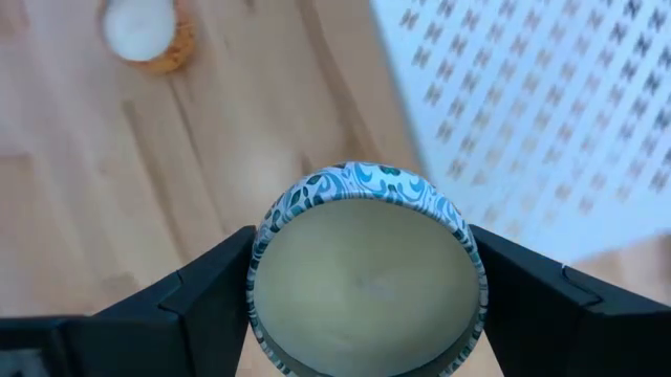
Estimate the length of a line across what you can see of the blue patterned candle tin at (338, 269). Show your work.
True span ≈ 5.5 cm
Edges: (249, 269), (483, 269)
Apparent span = 483 − 249 = 234 px
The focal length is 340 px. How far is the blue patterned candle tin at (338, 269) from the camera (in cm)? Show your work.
Depth = focal length × true span / apparent span = 340 × 5.5 / 234 = 8.0 cm
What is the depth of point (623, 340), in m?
0.053
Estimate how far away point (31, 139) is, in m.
0.279
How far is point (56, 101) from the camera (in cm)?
27.6
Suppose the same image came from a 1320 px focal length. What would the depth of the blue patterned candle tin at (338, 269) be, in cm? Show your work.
Depth = focal length × true span / apparent span = 1320 × 5.5 / 234 = 31.0 cm
